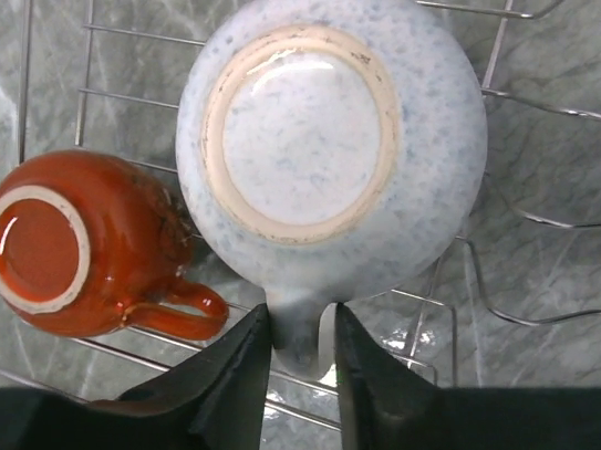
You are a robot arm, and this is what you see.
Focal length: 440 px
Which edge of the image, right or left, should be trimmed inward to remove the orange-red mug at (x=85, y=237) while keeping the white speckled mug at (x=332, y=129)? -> left
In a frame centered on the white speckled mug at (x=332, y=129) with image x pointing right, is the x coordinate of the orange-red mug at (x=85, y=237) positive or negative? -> negative
